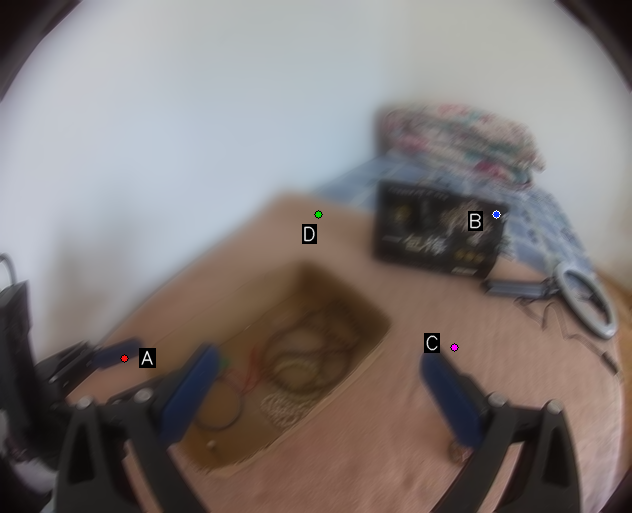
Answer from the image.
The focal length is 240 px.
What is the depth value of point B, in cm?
Depth: 31.4 cm.
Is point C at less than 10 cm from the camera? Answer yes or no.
no
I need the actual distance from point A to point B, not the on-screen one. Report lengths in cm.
Around 52.8 cm.
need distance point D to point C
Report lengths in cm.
roughly 41.1 cm
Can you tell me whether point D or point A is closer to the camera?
Pretty sure it's point A.
